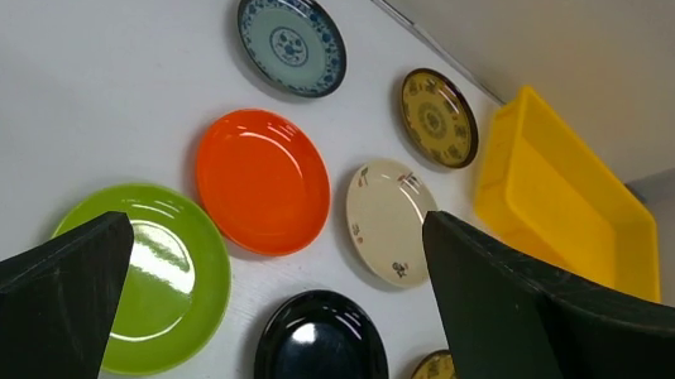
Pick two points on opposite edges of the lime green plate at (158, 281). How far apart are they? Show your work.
Actual span ≈ 15.1 cm
Edges: (118, 185), (183, 361)
Span in pixels = √((183 − 118)² + (361 − 185)²) = 188 px
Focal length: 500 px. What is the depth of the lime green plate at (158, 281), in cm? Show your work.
Depth = focal length × actual span ÷ span in pixels = 500 × 15.1 ÷ 188 = 40.2 cm
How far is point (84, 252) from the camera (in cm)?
11.7
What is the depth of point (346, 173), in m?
0.568
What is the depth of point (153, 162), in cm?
44.4
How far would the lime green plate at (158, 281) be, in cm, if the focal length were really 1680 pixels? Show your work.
Depth = focal length × actual span ÷ span in pixels = 1680 × 15.1 ÷ 188 = 134.9 cm
